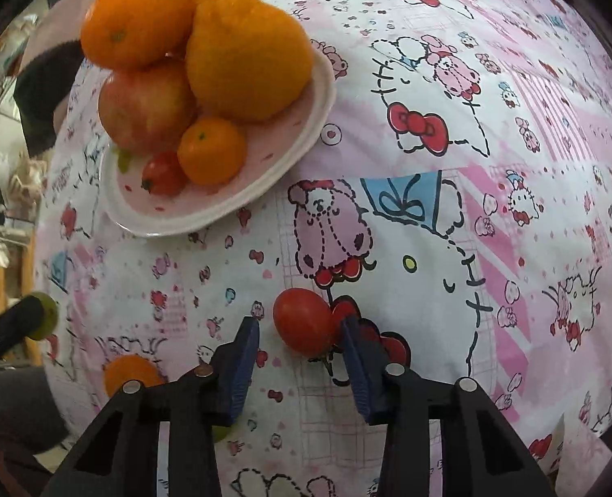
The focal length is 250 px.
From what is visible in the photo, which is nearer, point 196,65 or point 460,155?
point 196,65

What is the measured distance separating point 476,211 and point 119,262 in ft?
0.833

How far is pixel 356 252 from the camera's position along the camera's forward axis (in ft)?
0.432

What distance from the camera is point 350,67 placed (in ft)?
0.502

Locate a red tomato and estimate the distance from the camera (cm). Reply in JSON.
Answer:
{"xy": [303, 320], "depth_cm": 11.4}

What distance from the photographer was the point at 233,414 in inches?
2.51

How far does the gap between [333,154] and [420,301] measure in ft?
0.326

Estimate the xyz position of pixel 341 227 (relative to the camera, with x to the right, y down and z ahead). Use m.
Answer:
(0.020, -0.011, 0.136)

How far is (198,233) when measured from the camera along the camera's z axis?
15.2 centimetres

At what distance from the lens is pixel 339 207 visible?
13.8cm

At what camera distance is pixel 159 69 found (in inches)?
4.34

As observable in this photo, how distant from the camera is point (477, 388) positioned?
60 millimetres

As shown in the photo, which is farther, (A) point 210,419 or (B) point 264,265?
(B) point 264,265

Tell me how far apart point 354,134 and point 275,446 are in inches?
7.91

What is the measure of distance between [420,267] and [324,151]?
0.090 m

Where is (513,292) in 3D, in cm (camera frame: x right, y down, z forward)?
(12.1, 2.4, 10.7)

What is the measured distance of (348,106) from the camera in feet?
0.495

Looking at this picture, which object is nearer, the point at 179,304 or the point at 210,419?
the point at 210,419
